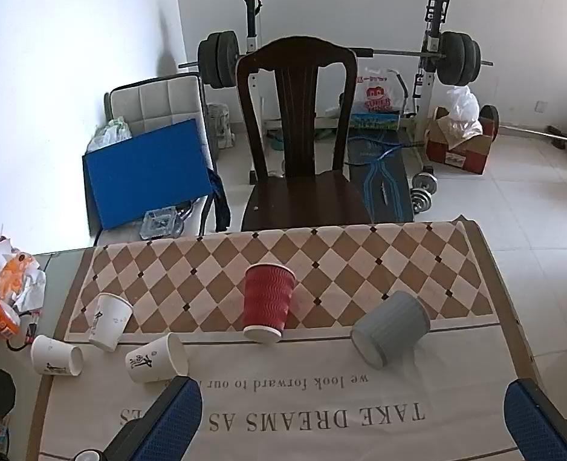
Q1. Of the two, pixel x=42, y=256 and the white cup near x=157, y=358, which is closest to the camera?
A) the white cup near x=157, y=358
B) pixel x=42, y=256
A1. A)

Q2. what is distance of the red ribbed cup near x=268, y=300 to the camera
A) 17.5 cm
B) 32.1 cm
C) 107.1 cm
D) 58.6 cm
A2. D)

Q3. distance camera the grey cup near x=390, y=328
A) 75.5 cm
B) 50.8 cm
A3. B)

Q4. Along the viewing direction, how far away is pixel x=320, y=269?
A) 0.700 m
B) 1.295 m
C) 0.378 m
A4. A)

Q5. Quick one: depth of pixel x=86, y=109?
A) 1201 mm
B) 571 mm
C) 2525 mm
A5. A)

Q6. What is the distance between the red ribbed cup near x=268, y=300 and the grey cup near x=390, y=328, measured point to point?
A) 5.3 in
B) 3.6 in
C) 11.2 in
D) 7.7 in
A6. D)

